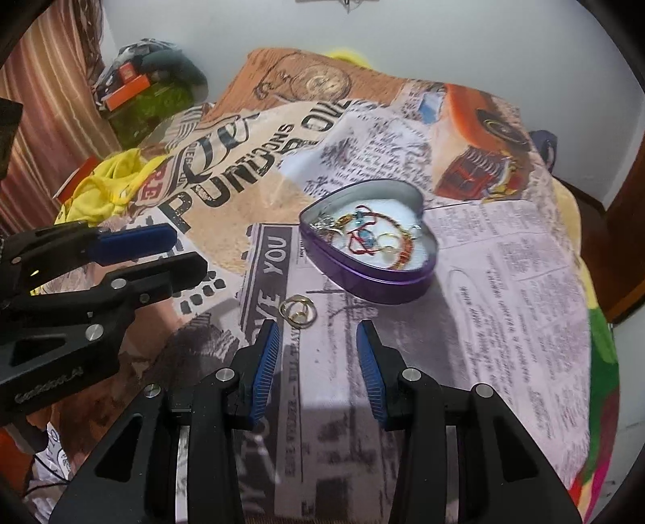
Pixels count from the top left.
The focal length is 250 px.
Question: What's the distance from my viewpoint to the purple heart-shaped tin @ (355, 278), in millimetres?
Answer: Depth: 156 mm.

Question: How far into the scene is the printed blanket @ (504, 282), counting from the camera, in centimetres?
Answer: The depth is 15.3 cm.

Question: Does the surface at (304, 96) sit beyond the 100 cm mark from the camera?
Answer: No.

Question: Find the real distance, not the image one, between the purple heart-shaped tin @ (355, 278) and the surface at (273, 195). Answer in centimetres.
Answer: Straight line: 11.8 cm.

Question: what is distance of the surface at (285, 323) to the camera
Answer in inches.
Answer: 6.2 in from the camera.

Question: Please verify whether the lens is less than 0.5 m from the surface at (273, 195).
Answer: Yes.

